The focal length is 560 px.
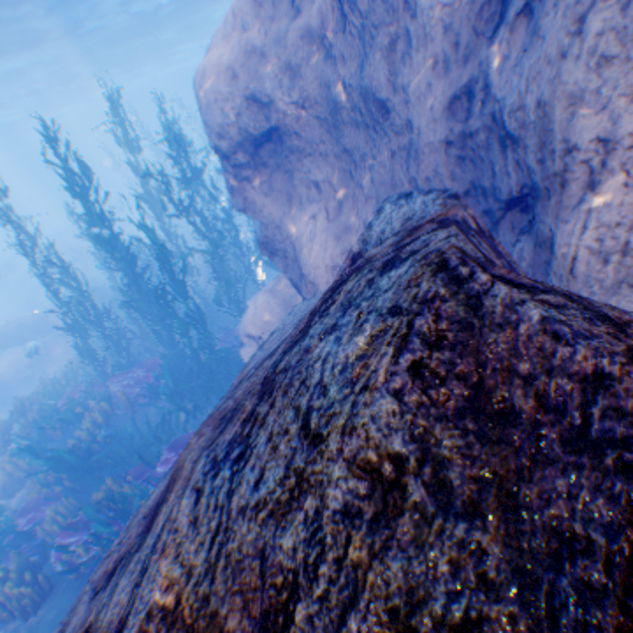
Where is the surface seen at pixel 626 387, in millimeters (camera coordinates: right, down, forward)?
(886, 204, 1562)

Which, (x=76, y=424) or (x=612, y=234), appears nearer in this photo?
(x=612, y=234)

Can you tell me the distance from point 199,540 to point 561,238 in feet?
12.9

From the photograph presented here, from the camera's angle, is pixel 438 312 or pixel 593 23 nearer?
pixel 438 312

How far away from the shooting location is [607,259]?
175 inches

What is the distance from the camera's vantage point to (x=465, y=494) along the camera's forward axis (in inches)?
66.5

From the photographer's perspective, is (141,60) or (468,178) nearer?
(468,178)

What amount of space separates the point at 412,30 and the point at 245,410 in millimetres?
6186

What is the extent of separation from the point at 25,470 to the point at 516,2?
49.7 ft

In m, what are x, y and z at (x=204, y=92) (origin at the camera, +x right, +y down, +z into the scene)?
(-1.87, -3.79, 9.75)

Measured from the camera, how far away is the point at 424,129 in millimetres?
7136

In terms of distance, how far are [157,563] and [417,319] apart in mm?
1439

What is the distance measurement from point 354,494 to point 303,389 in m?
0.55

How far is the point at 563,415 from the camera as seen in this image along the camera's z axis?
5.45 feet

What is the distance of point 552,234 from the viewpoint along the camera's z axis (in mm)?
4850

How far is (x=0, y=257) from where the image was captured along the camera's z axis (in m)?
62.8

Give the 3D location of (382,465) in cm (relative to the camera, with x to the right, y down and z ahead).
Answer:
(20, 45, 169)

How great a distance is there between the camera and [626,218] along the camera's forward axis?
14.3 ft

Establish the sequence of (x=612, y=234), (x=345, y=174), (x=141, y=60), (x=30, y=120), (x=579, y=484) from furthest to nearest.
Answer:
(x=30, y=120) → (x=141, y=60) → (x=345, y=174) → (x=612, y=234) → (x=579, y=484)

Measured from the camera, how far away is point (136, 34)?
117 ft

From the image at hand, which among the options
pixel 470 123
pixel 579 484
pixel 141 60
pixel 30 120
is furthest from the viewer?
pixel 30 120

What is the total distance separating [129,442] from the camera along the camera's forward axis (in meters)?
12.5

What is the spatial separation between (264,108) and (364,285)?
7.55 meters
